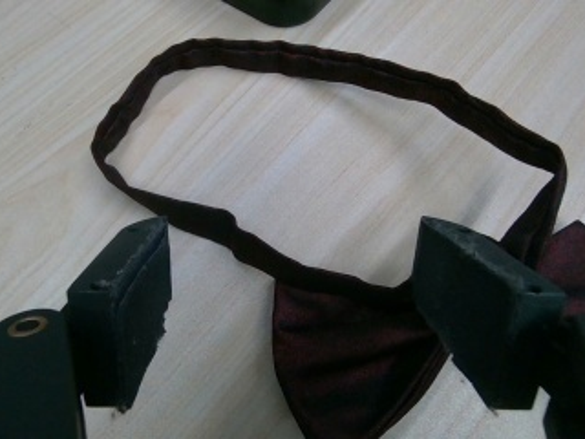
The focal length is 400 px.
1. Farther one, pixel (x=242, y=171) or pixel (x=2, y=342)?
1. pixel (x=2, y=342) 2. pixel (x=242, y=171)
2
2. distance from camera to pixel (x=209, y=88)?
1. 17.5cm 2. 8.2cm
1
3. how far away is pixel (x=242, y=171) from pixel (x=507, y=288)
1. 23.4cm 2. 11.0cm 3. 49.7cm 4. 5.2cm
2
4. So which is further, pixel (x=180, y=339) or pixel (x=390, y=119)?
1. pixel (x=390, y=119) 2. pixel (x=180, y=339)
1
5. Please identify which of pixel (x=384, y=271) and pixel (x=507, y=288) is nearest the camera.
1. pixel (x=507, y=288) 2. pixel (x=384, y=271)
1
